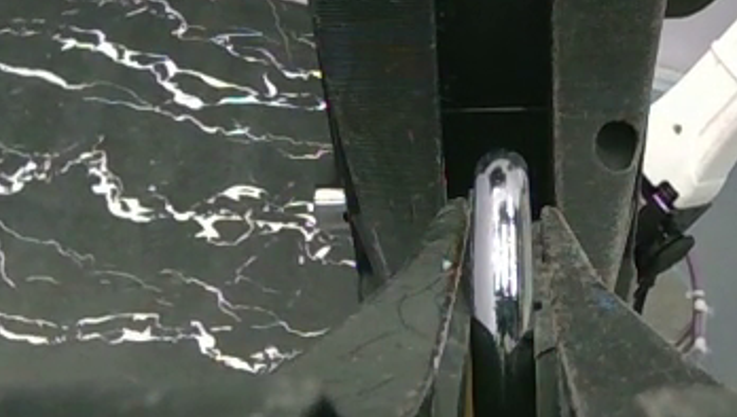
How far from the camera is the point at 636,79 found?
0.526 feet

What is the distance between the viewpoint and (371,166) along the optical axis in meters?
0.169

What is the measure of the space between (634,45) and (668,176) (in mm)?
411

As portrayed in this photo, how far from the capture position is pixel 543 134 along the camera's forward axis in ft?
0.620

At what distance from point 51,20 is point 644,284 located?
47.0 centimetres

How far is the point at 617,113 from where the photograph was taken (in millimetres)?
163

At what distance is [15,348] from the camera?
554 mm

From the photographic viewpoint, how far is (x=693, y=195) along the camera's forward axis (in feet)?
1.805

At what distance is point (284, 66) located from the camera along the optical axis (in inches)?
29.28

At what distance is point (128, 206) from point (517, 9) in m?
0.491

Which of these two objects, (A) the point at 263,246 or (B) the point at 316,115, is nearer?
(A) the point at 263,246

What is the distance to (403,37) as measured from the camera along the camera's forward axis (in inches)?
6.28

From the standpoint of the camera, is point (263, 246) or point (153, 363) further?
point (263, 246)

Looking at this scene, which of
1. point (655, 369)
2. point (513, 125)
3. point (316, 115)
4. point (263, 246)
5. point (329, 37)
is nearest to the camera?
point (655, 369)

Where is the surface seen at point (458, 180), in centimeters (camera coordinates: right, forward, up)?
(1.9, 19.4, 0.6)

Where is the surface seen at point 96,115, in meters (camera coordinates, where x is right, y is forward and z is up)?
(-0.184, 0.666, 0.066)

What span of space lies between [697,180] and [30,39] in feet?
1.568

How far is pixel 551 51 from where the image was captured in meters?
0.161

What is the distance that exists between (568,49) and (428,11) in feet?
0.085

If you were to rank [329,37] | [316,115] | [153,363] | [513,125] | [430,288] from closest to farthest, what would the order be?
[430,288], [329,37], [513,125], [153,363], [316,115]

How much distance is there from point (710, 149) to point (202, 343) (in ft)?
1.073

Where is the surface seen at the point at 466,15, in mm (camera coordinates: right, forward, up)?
(19, 174, 37)

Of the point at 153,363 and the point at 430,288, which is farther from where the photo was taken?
the point at 153,363
